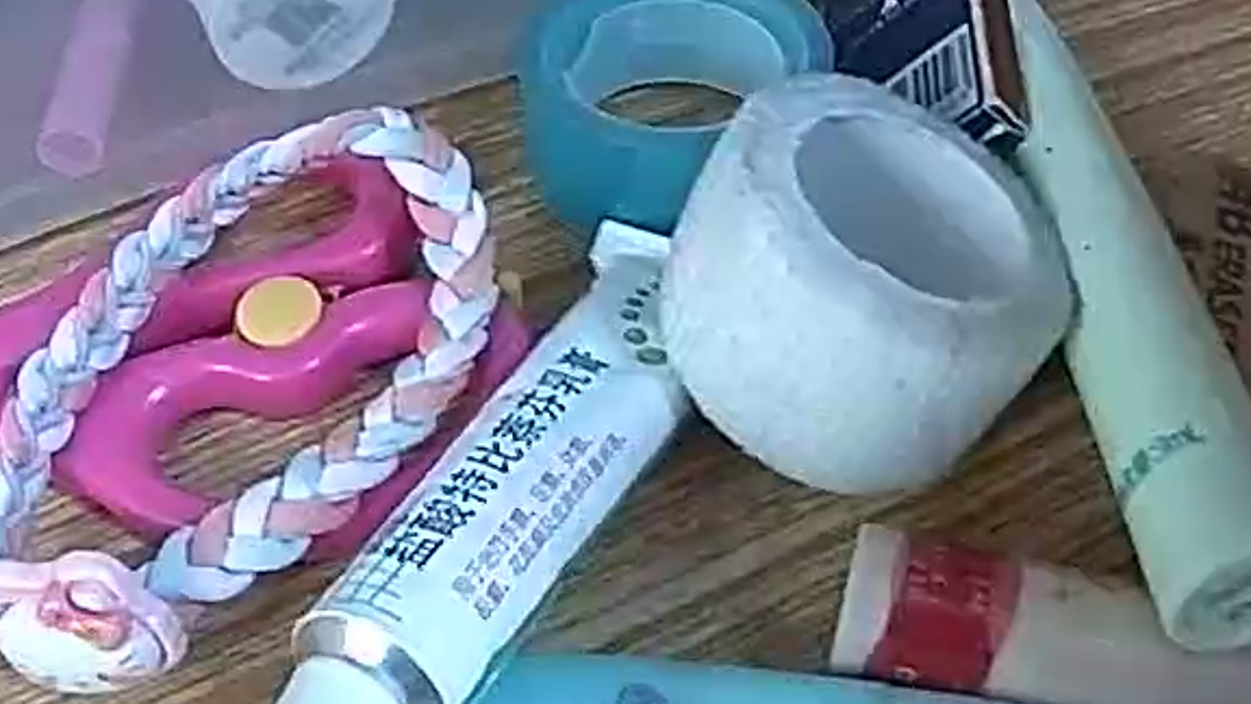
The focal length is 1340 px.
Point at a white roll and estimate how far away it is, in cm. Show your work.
Location: (861, 290)
Opposite edges: (702, 173), (1002, 409)
Size in pixels = sqrt((1002 - 702)^2 + (409 - 173)^2) = 382 px
Real size ≈ 3.6 cm
Depth = focal length * real size / size in pixels = 1340 * 3.6 / 382 = 12.6 cm
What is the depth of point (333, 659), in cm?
10.4
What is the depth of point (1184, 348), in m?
0.119
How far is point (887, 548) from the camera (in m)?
0.121
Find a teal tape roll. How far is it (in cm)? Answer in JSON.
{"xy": [643, 24], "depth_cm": 16.8}
